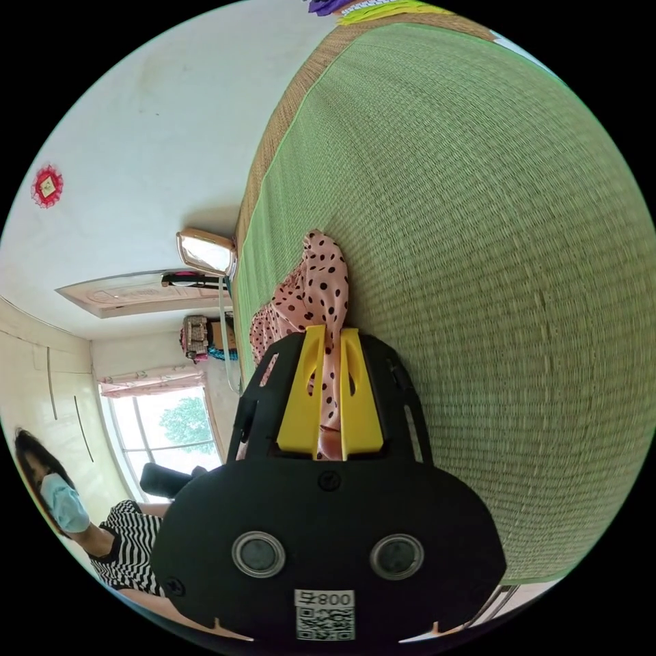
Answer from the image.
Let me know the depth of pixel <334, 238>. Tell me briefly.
Depth: 8.9 inches.
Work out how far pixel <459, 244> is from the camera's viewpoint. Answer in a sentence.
The camera is 4.1 inches from pixel <459, 244>.
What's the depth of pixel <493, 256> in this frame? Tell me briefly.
Roughly 3.4 inches from the viewpoint.
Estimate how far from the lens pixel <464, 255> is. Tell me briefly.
Close to 4.1 inches.
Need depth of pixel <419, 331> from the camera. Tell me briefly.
5.5 inches.
